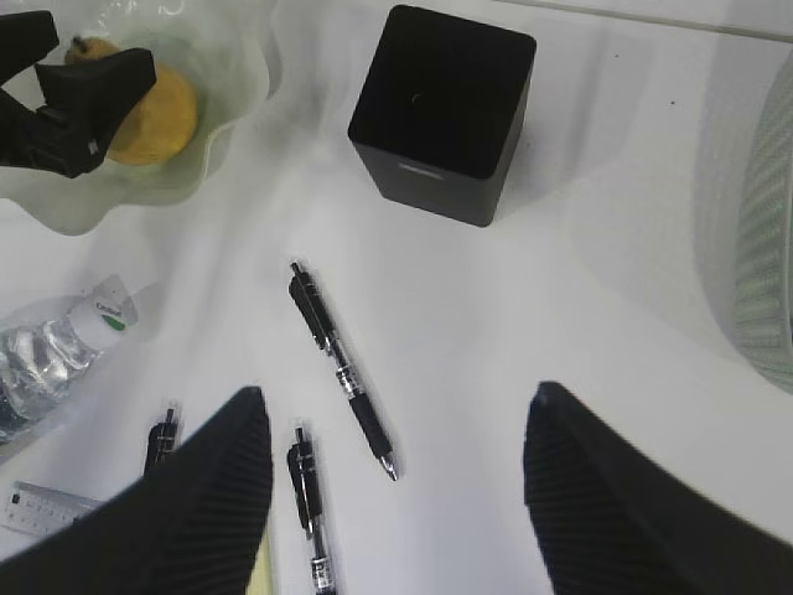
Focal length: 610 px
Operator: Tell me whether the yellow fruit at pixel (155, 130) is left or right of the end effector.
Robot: Left.
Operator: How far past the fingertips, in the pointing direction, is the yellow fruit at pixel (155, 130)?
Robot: Roughly 287 mm.
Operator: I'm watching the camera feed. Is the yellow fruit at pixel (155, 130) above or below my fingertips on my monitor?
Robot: Above.
